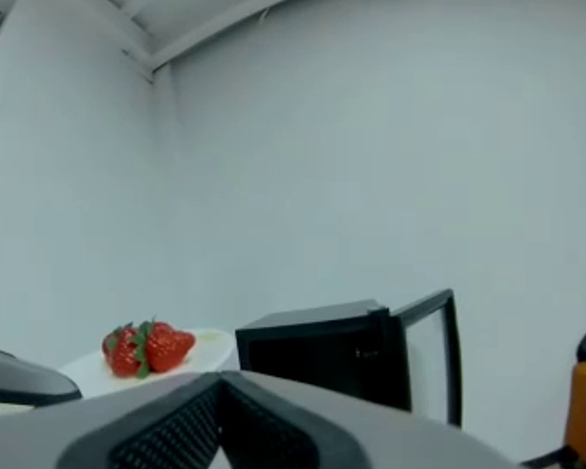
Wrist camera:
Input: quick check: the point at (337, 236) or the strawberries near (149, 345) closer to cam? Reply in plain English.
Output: The strawberries near (149, 345) are in front.
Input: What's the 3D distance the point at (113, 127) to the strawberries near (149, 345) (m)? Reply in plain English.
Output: That's roughly 1.343 meters.
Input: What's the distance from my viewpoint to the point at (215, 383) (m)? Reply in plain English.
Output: The depth is 0.096 meters.
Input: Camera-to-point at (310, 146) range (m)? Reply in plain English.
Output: 1.263 meters or so.
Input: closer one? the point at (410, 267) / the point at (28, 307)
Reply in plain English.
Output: That's the point at (28, 307).
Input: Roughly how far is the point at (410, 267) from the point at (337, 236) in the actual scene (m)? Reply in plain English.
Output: It comes to 0.341 meters.
